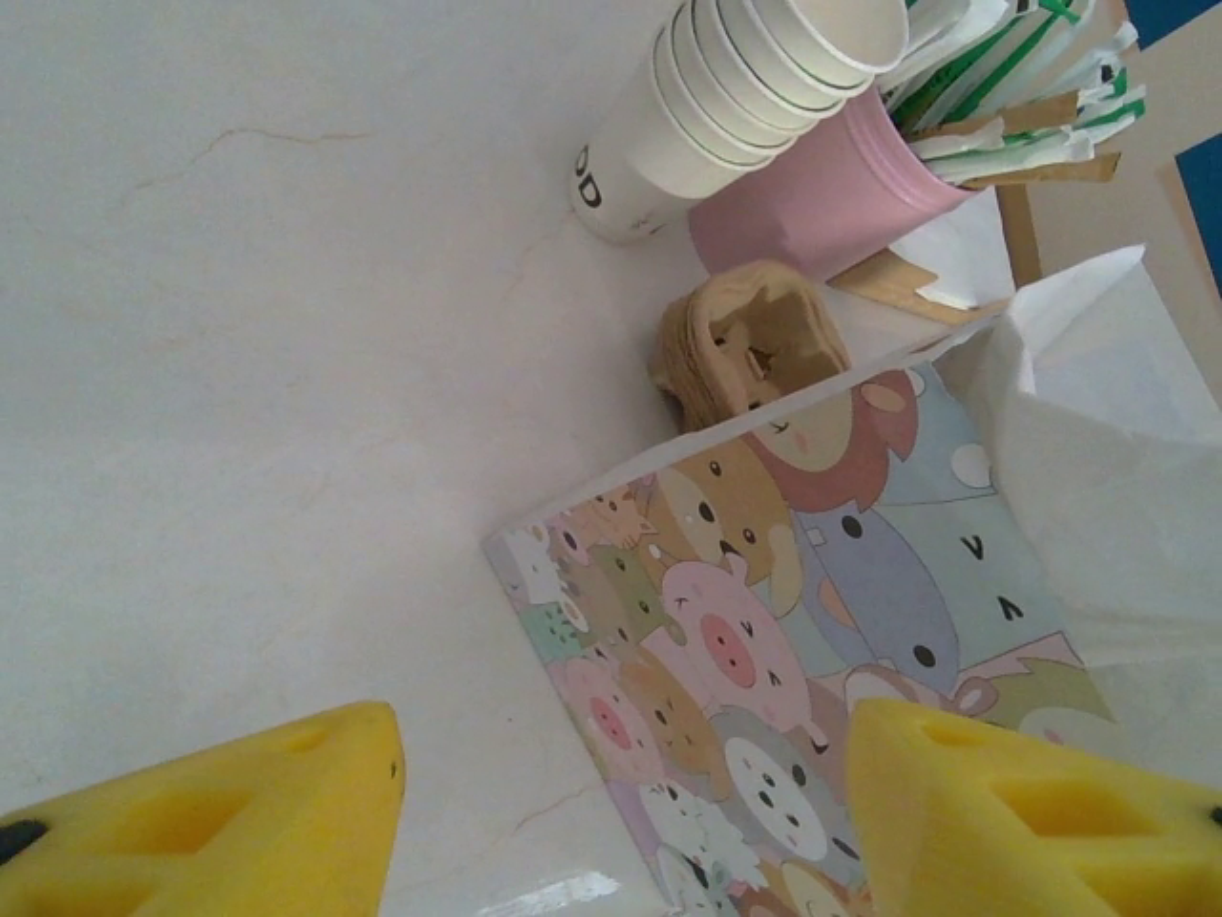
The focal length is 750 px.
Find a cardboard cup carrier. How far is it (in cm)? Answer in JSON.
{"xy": [755, 344], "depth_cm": 45.9}
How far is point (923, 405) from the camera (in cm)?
15.8
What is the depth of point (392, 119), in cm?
40.7
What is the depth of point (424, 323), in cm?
38.9
